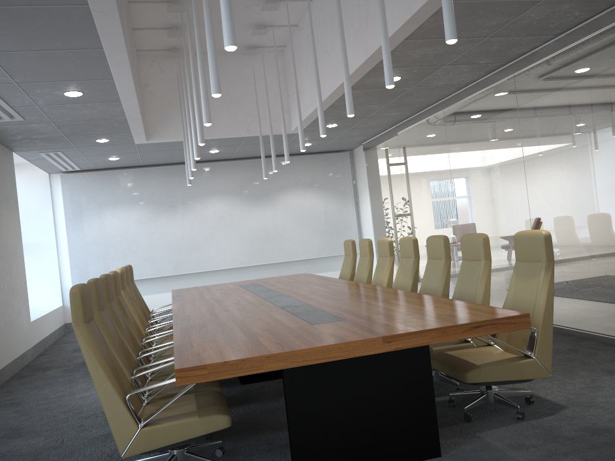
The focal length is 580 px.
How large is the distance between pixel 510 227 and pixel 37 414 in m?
6.26

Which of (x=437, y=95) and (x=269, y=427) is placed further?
(x=437, y=95)

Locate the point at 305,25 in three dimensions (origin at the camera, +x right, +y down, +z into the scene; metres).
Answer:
(-0.02, -3.20, 8.99)

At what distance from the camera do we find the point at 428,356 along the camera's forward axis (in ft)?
12.7

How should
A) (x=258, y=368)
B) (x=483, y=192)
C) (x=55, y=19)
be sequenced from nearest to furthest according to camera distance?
1. (x=258, y=368)
2. (x=55, y=19)
3. (x=483, y=192)

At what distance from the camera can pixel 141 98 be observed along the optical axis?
31.2 ft

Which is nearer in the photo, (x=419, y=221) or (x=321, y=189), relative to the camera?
(x=419, y=221)

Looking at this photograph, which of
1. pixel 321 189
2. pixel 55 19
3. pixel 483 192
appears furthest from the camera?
pixel 321 189

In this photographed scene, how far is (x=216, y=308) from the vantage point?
6.11 m

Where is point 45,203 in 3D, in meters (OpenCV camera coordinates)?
(-5.72, -0.58, 12.65)

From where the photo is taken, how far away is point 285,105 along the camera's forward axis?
1072 centimetres

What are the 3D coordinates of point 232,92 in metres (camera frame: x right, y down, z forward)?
(-1.37, -2.50, 10.50)

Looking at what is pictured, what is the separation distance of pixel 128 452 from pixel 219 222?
9807 millimetres

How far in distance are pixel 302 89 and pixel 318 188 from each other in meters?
4.52

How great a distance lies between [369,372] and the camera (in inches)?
148

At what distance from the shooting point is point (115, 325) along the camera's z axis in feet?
17.4

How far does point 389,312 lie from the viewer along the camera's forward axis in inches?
178

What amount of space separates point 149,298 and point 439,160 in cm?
725

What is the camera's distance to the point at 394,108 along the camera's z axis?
9.68 m

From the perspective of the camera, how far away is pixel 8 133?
332 inches

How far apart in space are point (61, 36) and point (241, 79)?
18.8 ft

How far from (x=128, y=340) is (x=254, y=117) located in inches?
241

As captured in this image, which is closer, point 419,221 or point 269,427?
point 269,427
